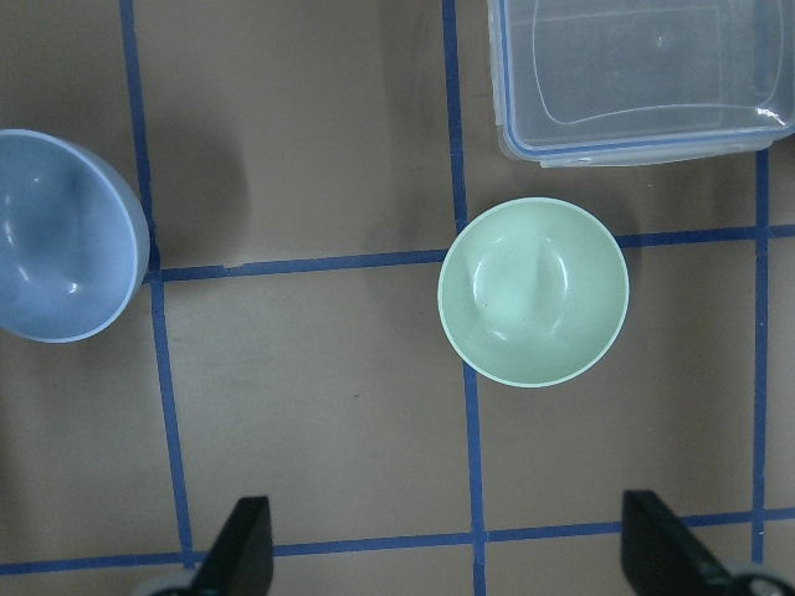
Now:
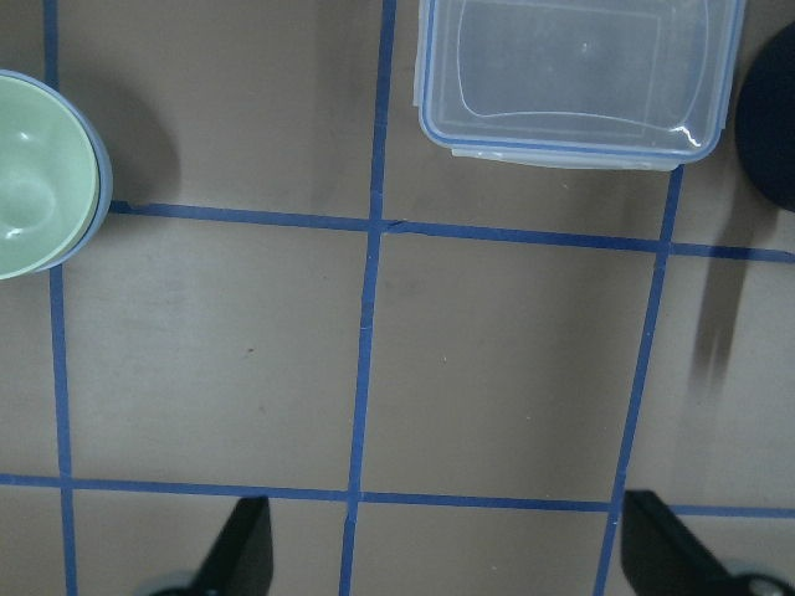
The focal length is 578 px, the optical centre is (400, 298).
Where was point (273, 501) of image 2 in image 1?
[399, 551]
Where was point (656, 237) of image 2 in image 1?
[752, 223]
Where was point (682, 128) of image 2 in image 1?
[771, 104]
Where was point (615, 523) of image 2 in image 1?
[761, 533]
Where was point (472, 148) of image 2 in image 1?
[561, 157]
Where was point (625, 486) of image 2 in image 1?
[765, 491]
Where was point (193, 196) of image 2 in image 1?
[284, 250]
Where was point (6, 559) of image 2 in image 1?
out of view
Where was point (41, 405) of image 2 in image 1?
[157, 479]
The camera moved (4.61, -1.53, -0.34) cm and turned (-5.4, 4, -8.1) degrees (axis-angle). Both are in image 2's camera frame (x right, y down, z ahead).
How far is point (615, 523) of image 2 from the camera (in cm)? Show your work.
Same point in image 1: (761, 533)
Lens distortion: small
Without the rotation = (761, 533) rotated by (5.4, -4, 8.1) degrees = (666, 506)
Disparity in x = 666 - 615 = 51 px
Pixels from centre = 666 - 400 = 266 px
Depth = (focal length × move right - pixels from centre × move ahead) / disparity = (578 × 4.61 - 266 × (-0.34)) / 51 = (2664.58 - (-90.44)) / 51 = 2755.02 / 51 = 54.0 cm
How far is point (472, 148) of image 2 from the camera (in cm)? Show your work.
Same point in image 1: (561, 157)
Lens distortion: small
Without the rotation = (561, 157) rotated by (5.4, -4, 8.1) degrees = (544, 123)
Disparity in x = 544 - 472 = 72 px
Pixels from centre = 544 - 400 = 144 px
Depth = (focal length × move right - pixels from centre × move ahead) / disparity = (578 × 4.61 - 144 × (-0.34)) / 72 = (2664.58 - (-48.96)) / 72 = 2713.54 / 72 = 37.7 cm
